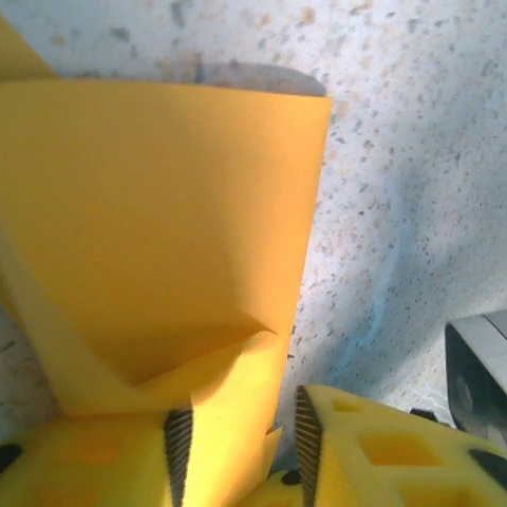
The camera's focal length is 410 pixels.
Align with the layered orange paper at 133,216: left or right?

left

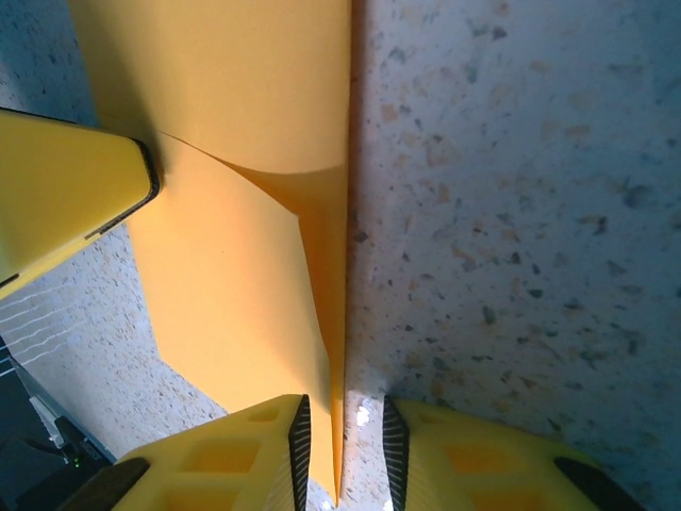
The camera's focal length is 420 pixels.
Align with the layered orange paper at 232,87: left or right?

left

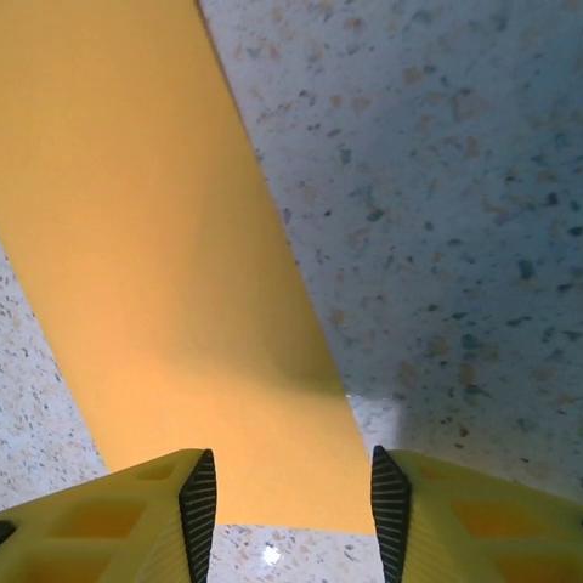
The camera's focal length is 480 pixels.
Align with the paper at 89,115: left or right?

left

